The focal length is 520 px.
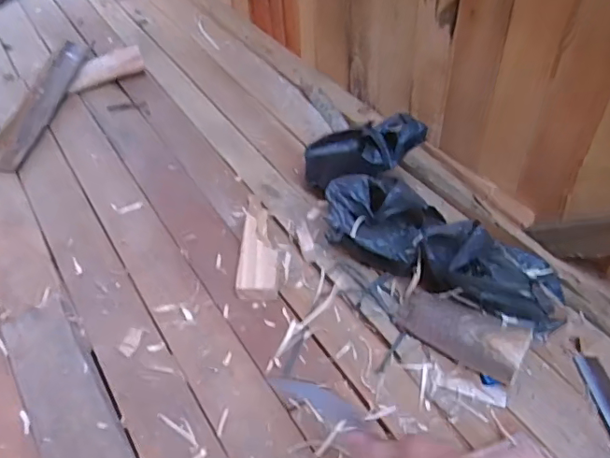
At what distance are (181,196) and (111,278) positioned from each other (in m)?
0.205

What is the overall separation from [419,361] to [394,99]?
20.69 inches

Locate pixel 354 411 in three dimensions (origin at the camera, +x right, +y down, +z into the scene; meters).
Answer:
(0.063, 0.232, 0.658)

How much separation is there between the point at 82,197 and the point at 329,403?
0.593 meters

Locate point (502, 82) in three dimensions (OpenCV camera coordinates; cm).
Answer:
(29.9, -22.2, 77.0)

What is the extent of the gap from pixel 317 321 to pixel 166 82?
0.738 meters

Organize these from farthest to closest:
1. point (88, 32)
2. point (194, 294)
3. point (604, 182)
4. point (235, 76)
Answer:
1. point (88, 32)
2. point (235, 76)
3. point (194, 294)
4. point (604, 182)

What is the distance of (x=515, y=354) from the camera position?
671 millimetres

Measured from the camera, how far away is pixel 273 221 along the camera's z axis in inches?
35.37

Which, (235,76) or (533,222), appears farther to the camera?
(235,76)

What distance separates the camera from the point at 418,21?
83.5 cm

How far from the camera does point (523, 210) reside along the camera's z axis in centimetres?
82.3

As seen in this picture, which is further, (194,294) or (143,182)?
(143,182)

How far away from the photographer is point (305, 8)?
1.132m

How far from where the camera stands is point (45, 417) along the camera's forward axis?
676 mm

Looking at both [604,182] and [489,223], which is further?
[489,223]

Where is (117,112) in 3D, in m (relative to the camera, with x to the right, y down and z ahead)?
(-0.402, -0.250, 1.142)

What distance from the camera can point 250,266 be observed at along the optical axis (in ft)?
2.607

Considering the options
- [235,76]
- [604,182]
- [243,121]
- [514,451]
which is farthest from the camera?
[235,76]

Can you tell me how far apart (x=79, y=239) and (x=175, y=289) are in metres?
0.206

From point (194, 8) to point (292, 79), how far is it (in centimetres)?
46.2

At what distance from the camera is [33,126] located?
3.593 feet

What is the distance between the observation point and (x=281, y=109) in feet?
3.738
